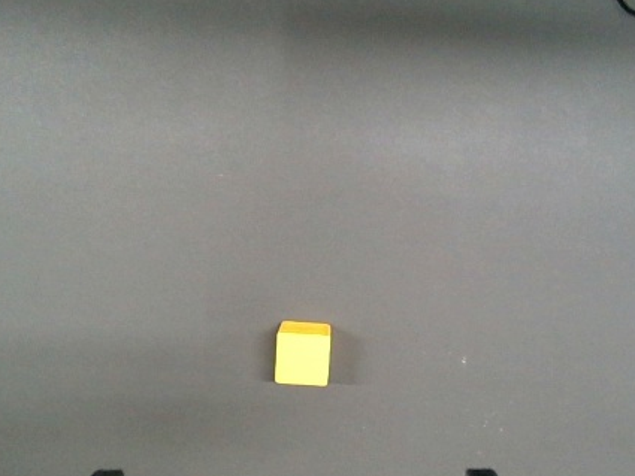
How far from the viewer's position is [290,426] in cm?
59.6

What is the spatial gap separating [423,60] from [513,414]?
369mm

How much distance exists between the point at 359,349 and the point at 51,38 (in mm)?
427

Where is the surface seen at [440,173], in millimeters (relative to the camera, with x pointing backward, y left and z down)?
(-573, -120, -62)

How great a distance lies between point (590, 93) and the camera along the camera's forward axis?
1.852ft

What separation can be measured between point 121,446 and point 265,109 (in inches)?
15.03

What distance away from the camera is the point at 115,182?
578 mm

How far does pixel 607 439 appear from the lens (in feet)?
1.94

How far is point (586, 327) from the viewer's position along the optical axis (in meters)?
0.58

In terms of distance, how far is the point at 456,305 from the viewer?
1.911 ft

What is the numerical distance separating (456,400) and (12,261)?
477 millimetres

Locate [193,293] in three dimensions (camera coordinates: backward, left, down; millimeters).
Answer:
(-585, 126, 57)

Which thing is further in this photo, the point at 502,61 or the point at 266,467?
the point at 266,467

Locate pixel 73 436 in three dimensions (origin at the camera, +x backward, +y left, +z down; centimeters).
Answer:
(-60.0, 26.0, 21.2)

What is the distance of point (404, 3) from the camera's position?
1.841ft

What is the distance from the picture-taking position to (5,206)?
0.58 meters

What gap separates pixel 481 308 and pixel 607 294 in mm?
128

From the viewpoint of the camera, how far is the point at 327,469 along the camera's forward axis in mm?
599

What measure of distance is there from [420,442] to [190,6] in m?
0.49
